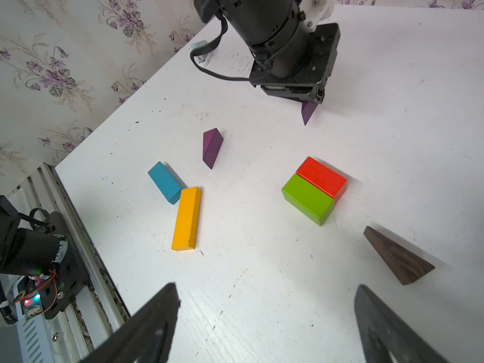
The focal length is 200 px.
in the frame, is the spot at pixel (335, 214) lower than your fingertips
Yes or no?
No.
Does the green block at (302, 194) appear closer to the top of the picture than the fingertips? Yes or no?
Yes.
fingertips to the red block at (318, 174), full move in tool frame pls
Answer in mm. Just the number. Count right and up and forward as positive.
(73, -24, 178)
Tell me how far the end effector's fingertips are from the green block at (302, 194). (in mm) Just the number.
175
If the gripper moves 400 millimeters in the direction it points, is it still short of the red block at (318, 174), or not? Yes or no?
No.
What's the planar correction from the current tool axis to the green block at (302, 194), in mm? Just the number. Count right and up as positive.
(51, -43)
